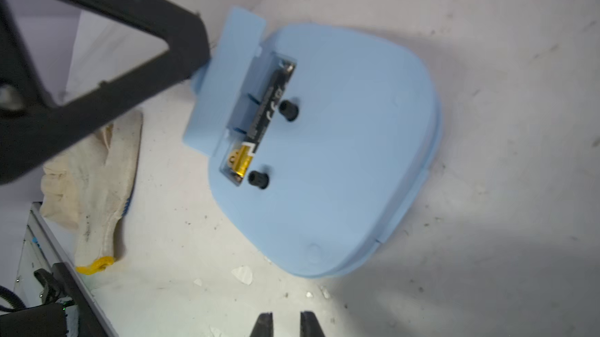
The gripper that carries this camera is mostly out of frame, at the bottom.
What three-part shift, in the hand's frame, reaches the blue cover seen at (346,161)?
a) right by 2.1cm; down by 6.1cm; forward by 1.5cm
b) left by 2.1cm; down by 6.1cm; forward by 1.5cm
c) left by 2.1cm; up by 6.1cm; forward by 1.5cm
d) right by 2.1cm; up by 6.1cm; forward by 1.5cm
d)
